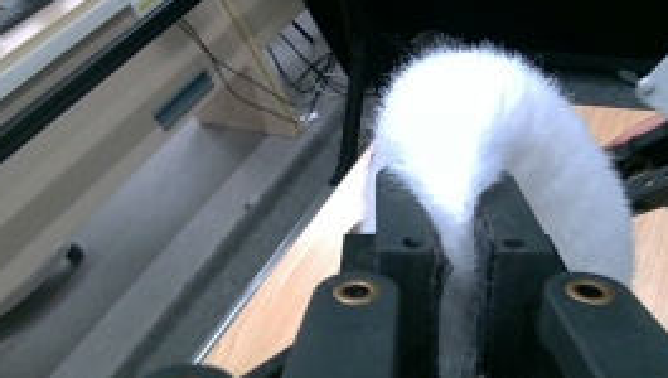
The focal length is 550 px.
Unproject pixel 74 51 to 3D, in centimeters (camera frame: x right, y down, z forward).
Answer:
(-60.0, -32.1, 132.1)

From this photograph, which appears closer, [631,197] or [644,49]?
[631,197]

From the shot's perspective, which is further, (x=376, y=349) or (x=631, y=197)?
(x=631, y=197)

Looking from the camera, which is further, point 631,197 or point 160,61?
point 160,61

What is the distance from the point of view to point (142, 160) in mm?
1521

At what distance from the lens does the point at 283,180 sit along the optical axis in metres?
1.754

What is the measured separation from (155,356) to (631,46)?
1.486 metres

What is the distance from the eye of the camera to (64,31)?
1.280 metres

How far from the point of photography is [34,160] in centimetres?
132.1

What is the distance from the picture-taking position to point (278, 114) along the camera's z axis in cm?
184.7

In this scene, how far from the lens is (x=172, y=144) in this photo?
2189mm

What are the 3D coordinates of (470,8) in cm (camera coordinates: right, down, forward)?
(40.6, -53.6, 158.2)

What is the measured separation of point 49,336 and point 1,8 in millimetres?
927

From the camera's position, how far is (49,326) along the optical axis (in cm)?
171.1

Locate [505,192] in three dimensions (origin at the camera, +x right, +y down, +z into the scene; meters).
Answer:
(0.031, 0.001, 0.095)

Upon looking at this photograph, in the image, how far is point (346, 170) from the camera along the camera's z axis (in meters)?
1.646

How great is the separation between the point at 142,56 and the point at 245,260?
61.0 centimetres

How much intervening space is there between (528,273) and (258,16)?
1739 millimetres

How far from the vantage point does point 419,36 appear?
5.858 ft

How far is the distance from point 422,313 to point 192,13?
1600 mm

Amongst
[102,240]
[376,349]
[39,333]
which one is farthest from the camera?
[102,240]

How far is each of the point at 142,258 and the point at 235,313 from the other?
1.544ft

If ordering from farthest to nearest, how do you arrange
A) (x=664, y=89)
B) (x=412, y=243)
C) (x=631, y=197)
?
1. (x=631, y=197)
2. (x=664, y=89)
3. (x=412, y=243)
